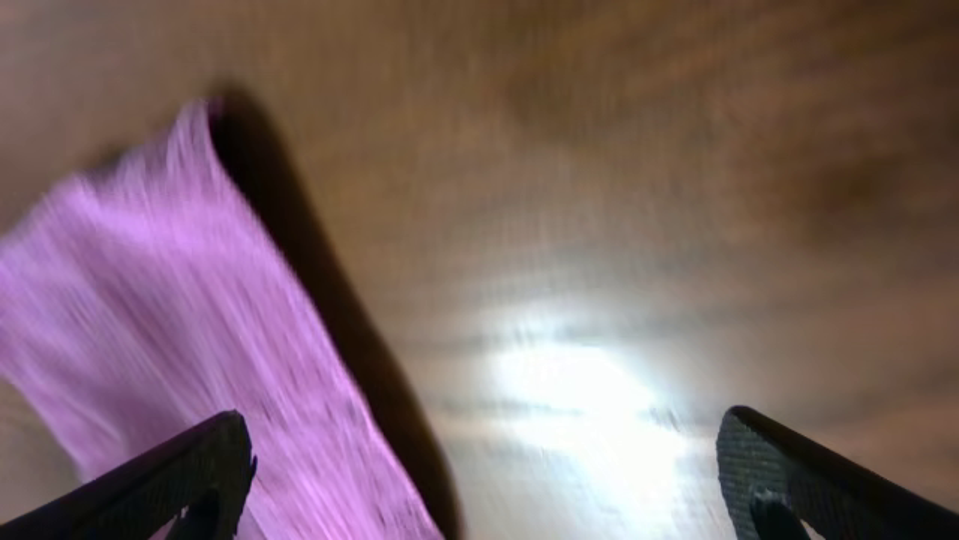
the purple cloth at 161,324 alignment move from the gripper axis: Left: 16 cm, then down: 6 cm
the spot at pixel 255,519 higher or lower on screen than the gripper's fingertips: Lower
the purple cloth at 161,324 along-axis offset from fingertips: 14 cm
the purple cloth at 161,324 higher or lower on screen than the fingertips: Higher
